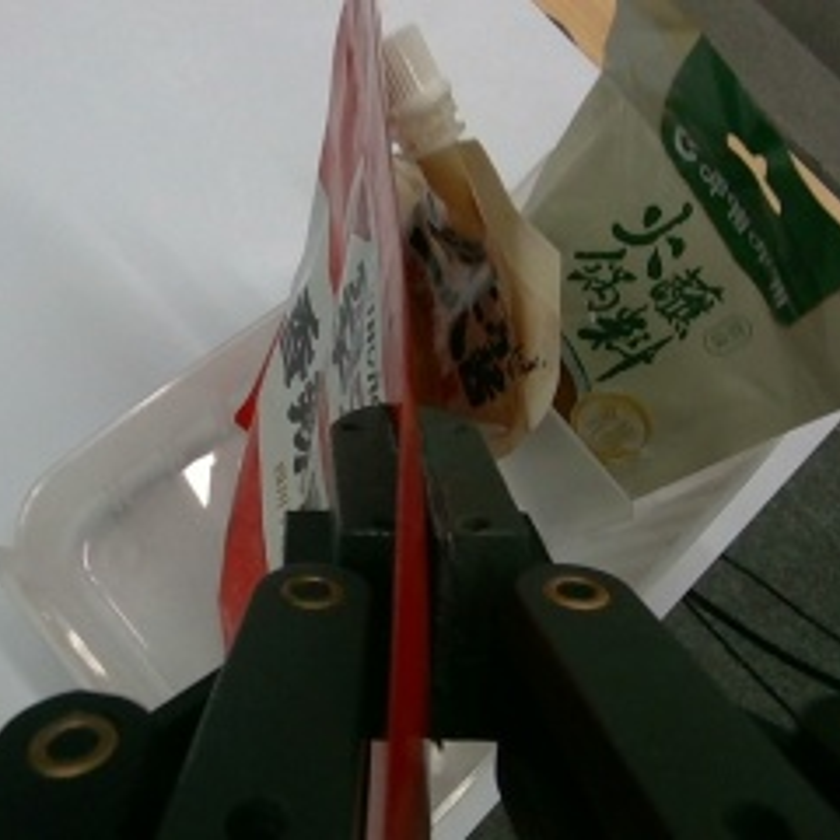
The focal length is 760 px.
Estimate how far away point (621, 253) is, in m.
0.258
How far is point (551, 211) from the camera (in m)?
0.267
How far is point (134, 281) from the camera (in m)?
0.318
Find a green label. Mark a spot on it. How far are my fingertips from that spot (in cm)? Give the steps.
Where the fingertips would meet: at (391, 463), depth ≈ 11.2 cm
Green label: at (799, 253), depth ≈ 19.4 cm
Ahead = object depth - fingertip depth = 19.4 - 11.2 = 8.2 cm
Right of the fingertips ≈ 11.2 cm
Down from the fingertips ≈ -4.9 cm
Straight-line distance = sqrt(ahead^2 + right^2 + down^2) = sqrt(8.2^2 + 11.2^2 + (-4.9)^2) = 14.7 cm
